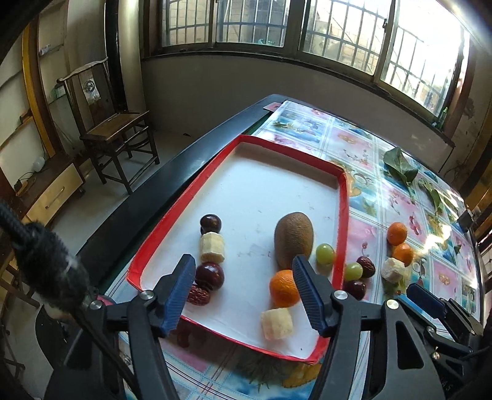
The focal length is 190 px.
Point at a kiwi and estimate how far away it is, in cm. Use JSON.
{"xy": [294, 235], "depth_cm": 17.9}
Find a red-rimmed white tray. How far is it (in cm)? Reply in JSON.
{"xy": [257, 181], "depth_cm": 28.1}
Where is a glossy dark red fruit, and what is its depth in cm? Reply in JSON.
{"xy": [209, 277], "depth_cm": 16.4}
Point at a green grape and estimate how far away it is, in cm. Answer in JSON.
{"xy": [325, 253], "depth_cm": 19.3}
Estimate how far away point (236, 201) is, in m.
0.253
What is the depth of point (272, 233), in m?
0.225
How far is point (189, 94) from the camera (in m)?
1.321
